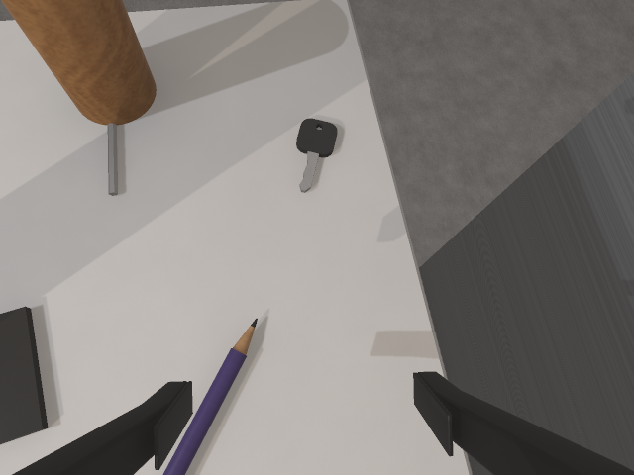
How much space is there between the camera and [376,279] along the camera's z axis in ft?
0.70

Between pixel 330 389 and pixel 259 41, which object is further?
pixel 259 41

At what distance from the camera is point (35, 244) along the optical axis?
0.676ft

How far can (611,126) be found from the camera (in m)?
0.47

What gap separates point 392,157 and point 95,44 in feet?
3.52

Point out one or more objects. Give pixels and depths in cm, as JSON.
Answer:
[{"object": "pen", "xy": [210, 406], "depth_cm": 18.1}, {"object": "key", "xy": [314, 145], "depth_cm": 23.1}, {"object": "cylinder", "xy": [90, 54], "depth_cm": 18.5}]

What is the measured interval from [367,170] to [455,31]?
1354 mm

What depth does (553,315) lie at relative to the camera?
60.8 cm

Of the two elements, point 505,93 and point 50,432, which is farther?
point 505,93

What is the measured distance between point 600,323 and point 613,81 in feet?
3.83

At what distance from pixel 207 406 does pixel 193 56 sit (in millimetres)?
186

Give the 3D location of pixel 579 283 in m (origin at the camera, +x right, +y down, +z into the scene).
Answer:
(0.326, 0.057, 0.549)

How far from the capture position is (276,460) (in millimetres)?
184

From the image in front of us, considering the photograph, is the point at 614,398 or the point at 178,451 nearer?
the point at 178,451

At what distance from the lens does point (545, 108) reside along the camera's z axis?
1301 millimetres

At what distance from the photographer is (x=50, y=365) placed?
7.44 inches

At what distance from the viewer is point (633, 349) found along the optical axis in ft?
1.58

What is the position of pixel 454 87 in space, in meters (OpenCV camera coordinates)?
(0.404, -0.442, 1.300)
